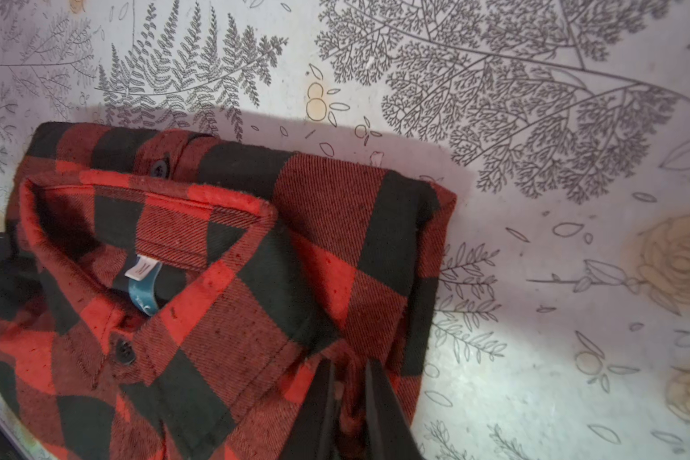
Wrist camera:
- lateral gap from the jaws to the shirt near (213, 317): 1.9 in to the left
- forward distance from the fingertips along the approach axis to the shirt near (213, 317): 0.8 in
